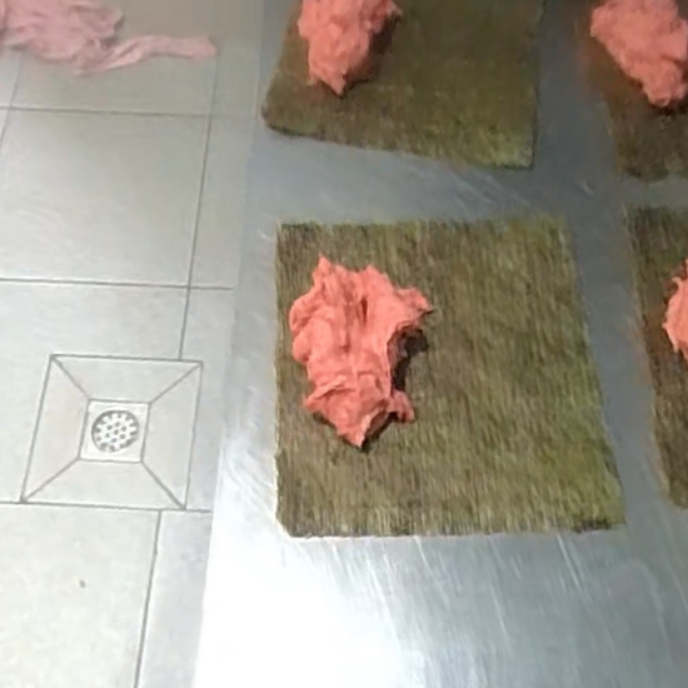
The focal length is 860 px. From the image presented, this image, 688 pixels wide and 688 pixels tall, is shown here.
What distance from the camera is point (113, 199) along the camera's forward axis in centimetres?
162.9

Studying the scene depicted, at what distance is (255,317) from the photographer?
52.0cm

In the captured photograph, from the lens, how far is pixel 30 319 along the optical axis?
57.55 inches

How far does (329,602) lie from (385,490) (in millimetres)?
66

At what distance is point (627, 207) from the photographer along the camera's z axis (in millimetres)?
558

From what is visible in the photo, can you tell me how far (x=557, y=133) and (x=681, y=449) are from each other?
0.232 metres

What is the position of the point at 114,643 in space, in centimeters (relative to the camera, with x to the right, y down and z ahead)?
(-32.1, 41.8, 119.5)

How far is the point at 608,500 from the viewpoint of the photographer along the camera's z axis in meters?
0.465

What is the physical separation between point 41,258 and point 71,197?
14.7 cm

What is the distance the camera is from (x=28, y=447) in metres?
1.357

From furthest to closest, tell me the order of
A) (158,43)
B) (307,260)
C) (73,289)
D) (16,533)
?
(158,43) → (73,289) → (16,533) → (307,260)

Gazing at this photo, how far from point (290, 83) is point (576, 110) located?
0.201 meters

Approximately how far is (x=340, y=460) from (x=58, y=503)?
95.9 cm

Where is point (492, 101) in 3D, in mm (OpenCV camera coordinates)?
(105, -171, 606)

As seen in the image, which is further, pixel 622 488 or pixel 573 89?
pixel 573 89

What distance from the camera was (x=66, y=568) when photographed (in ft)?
4.135

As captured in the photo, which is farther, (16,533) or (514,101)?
(16,533)

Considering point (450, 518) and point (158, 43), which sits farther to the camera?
point (158, 43)

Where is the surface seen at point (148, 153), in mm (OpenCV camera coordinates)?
(-384, -374, 1659)

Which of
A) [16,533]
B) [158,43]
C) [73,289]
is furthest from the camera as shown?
[158,43]

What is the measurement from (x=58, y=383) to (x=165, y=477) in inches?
10.10

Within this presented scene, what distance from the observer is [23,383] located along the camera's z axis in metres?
1.402

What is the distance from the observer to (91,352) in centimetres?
142.7
